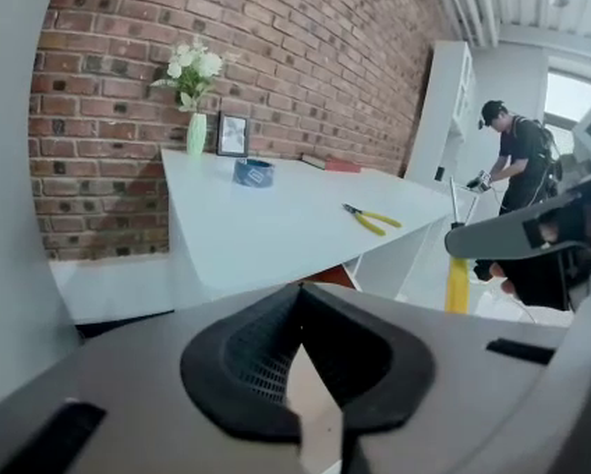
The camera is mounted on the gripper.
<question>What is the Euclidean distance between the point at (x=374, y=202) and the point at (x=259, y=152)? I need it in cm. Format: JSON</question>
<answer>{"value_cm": 49.0}</answer>
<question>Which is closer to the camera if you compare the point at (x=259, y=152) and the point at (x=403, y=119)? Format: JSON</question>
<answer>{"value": "point at (x=259, y=152)"}</answer>
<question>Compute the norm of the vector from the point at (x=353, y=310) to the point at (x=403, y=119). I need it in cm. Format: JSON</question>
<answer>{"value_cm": 173.1}</answer>
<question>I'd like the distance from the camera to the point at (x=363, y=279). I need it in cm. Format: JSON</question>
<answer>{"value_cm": 106.3}</answer>
